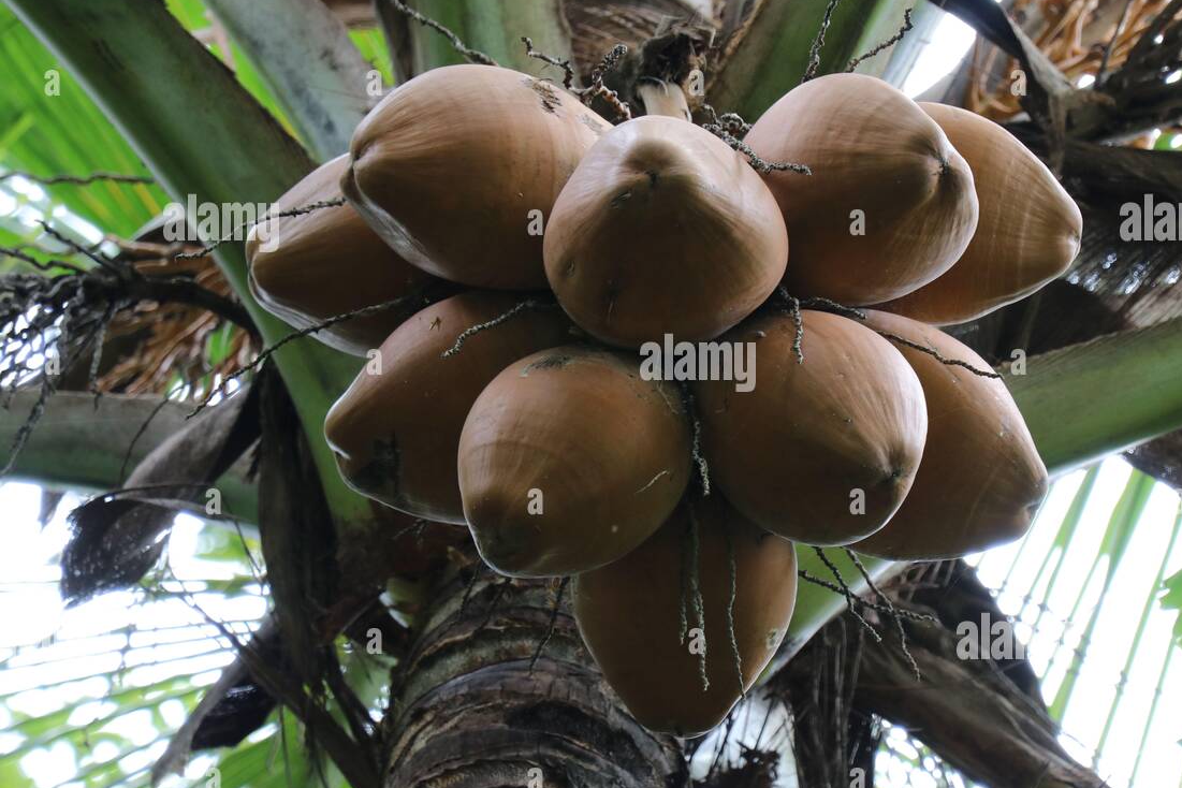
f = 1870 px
**Question:** Would the bunch of coconuts at [683, 272] go between two walls 2.9 feet apart?
Options: Yes | No
**Answer:** Yes

**Question:** Measure the width of the coconut at [468, 171] from the image.
Options: 1.2 feet | 0.3 feet | 0.6 feet | 0.1 feet
**Answer:** 0.6 feet

